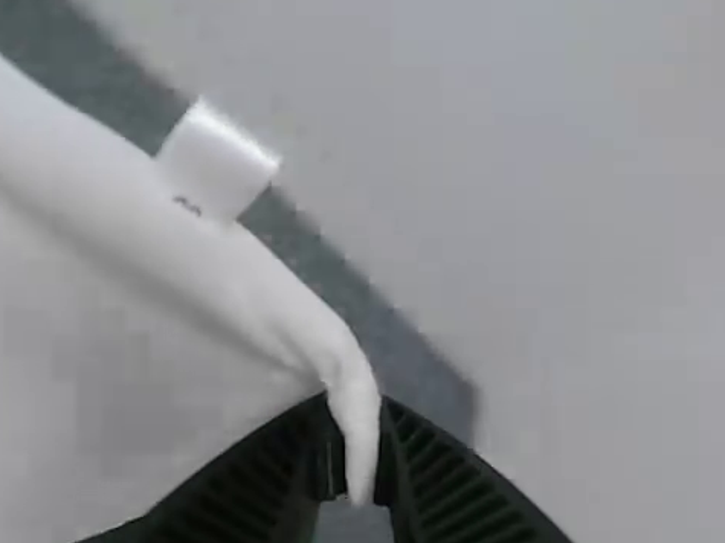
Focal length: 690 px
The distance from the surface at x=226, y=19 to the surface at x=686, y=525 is 509 millimeters.
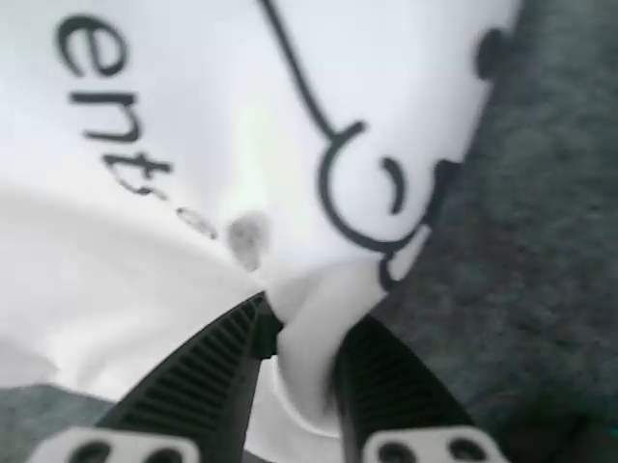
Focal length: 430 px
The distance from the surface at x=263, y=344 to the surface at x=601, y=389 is 129 millimeters.
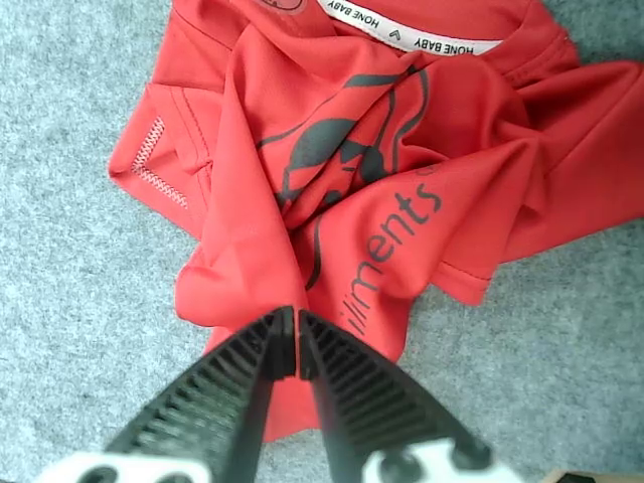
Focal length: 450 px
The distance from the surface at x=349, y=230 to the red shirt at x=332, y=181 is 24 millimeters.
